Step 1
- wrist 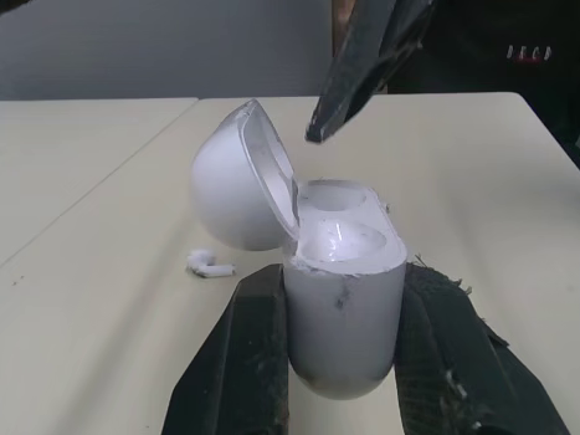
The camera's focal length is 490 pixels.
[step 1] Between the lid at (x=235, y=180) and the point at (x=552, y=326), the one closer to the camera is the lid at (x=235, y=180).
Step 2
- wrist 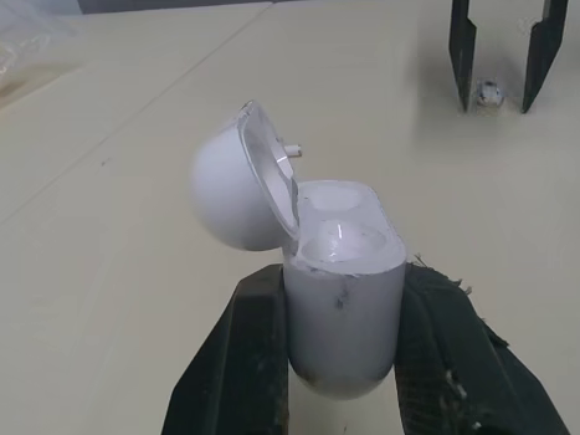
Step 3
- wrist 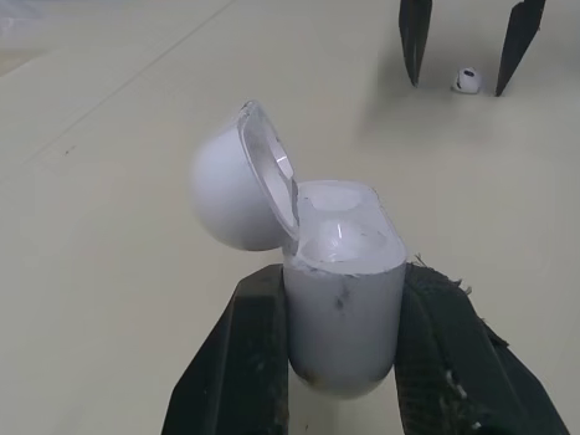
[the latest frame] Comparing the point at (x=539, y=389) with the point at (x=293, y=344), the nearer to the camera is the point at (x=539, y=389).
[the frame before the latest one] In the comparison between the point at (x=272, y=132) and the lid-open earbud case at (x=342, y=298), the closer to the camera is the lid-open earbud case at (x=342, y=298).
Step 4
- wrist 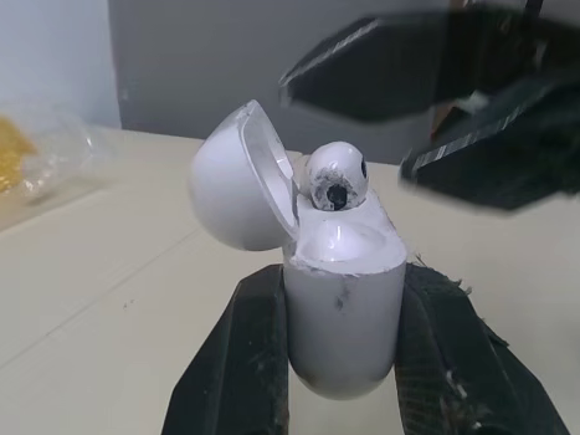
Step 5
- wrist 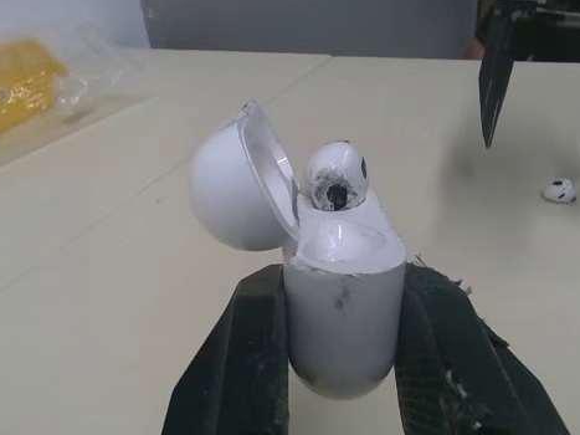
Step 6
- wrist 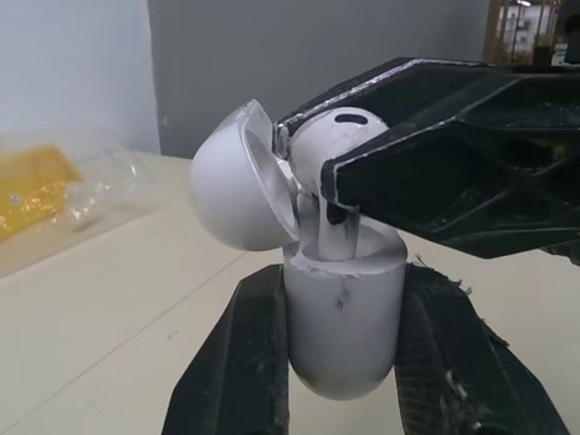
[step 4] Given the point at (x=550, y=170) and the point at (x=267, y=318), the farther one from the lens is the point at (x=550, y=170).
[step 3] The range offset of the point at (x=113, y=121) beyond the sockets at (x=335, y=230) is 25.9 centimetres.
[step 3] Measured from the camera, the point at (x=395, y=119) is 28.4 centimetres away.
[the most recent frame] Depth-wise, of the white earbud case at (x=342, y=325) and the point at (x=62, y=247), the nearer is the white earbud case at (x=342, y=325).
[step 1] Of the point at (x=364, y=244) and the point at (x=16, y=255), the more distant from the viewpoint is the point at (x=16, y=255).
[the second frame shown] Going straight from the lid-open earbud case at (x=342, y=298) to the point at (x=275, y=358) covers 1.5 centimetres.
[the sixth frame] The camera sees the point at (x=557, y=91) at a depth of 7.0 centimetres.
